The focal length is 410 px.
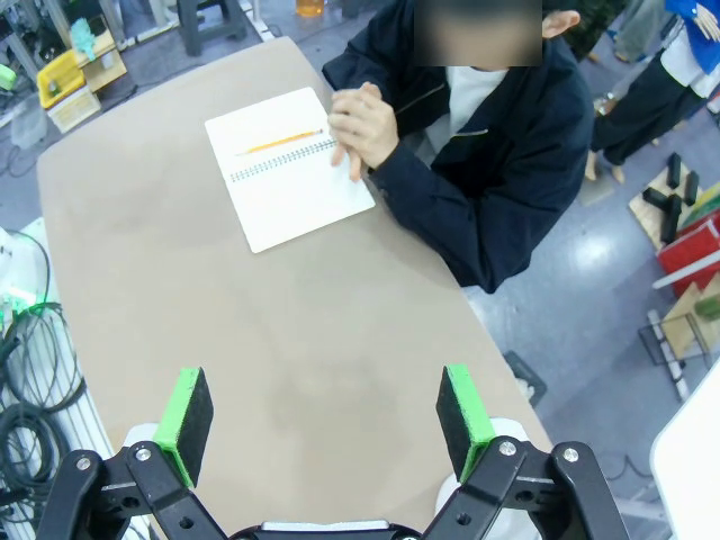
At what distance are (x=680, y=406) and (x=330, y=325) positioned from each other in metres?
1.938

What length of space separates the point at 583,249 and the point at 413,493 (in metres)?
1.586

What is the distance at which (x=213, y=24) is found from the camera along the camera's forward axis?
183.2 cm

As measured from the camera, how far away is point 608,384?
4.985 ft

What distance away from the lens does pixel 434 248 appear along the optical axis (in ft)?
2.047

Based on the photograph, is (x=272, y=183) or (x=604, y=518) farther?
(x=272, y=183)

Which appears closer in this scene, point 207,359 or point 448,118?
point 207,359

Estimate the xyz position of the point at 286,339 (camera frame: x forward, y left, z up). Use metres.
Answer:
(0.582, 0.106, -0.084)

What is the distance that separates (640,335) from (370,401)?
166.6cm

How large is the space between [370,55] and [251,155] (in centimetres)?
29.1

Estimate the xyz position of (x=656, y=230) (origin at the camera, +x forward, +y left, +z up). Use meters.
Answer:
(1.789, -1.593, 0.275)

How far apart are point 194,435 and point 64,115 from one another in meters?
2.129

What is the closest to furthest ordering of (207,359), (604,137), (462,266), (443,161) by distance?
(207,359) < (462,266) < (443,161) < (604,137)

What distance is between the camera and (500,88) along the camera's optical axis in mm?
530

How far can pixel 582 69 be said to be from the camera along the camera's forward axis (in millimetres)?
2106

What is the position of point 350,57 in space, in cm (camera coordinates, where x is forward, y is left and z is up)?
(69.2, 1.8, 41.8)

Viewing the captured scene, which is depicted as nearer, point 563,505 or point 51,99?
point 563,505

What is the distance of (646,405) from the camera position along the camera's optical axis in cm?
149.9

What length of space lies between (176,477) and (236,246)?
0.561 m

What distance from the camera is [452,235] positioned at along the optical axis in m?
0.586

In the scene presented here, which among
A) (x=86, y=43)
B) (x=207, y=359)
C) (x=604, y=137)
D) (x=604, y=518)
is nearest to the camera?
(x=604, y=518)

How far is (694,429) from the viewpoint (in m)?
0.599

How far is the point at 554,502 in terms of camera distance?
0.086 metres
